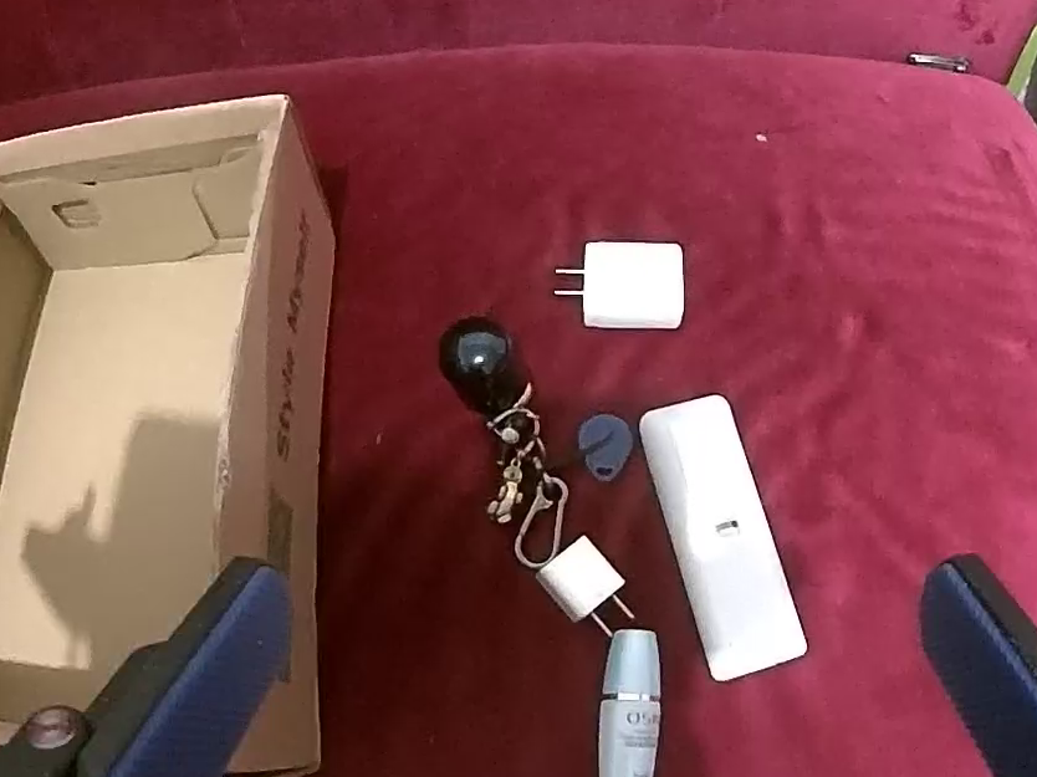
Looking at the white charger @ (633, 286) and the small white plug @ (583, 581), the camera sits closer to the small white plug.
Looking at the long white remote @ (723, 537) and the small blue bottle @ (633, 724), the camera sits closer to the small blue bottle.
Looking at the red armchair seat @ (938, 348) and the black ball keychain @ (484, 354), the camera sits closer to the black ball keychain.
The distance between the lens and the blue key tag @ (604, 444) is 37 cm.
